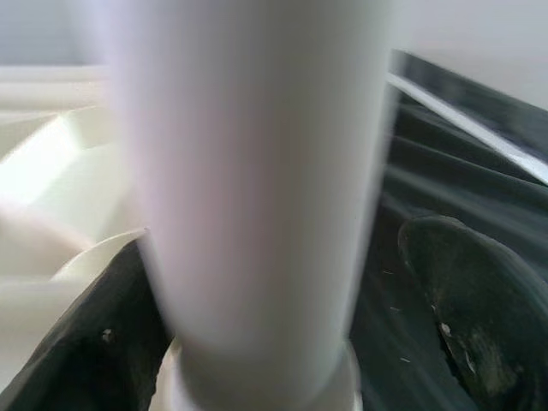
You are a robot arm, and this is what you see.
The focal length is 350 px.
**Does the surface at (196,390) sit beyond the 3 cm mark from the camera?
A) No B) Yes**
B

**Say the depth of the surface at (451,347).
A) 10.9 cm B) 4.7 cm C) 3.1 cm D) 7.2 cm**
D

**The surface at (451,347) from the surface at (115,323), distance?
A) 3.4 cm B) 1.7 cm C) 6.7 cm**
C

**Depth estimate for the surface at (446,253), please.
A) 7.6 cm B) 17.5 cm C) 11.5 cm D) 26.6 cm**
A

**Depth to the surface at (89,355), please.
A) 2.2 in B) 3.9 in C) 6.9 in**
A

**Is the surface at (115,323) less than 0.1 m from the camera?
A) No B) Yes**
B

